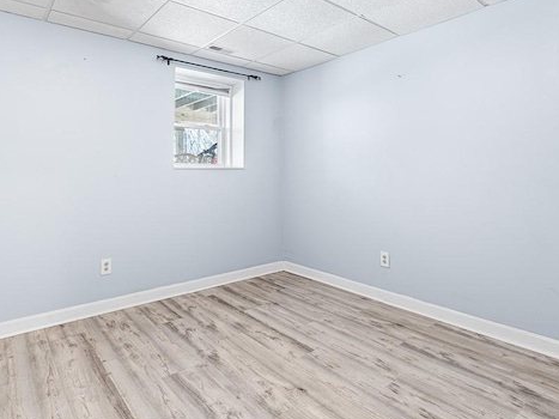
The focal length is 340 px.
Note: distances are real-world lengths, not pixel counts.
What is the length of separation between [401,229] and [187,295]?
216cm

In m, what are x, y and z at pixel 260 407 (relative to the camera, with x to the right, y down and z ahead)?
(-0.11, 1.03, 1.79)

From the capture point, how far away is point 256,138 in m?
4.06

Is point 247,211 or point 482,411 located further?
point 247,211

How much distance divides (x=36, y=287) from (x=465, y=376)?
3.06 meters

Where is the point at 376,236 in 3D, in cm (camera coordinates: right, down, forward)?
(92, 26, 341)

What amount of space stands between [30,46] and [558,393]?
4146mm

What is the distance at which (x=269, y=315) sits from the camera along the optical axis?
2991 mm

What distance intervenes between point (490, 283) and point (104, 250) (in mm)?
3118

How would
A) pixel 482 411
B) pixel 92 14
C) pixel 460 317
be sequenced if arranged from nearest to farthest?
pixel 482 411
pixel 92 14
pixel 460 317

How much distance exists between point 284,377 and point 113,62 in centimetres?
287

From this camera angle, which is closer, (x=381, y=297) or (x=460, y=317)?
(x=460, y=317)

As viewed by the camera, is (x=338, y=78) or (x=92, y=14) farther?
(x=338, y=78)

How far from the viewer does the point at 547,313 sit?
2471mm

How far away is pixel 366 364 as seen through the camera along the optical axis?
2.26 m

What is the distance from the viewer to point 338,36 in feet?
9.97

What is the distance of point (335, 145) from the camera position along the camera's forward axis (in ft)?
12.2

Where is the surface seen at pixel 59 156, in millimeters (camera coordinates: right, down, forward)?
(-1809, -438, 2612)

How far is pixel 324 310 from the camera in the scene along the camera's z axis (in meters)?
3.13

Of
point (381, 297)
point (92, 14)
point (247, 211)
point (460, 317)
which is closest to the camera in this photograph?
point (92, 14)

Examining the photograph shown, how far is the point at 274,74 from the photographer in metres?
4.17

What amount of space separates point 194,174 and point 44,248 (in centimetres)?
152

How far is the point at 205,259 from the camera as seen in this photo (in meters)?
3.62
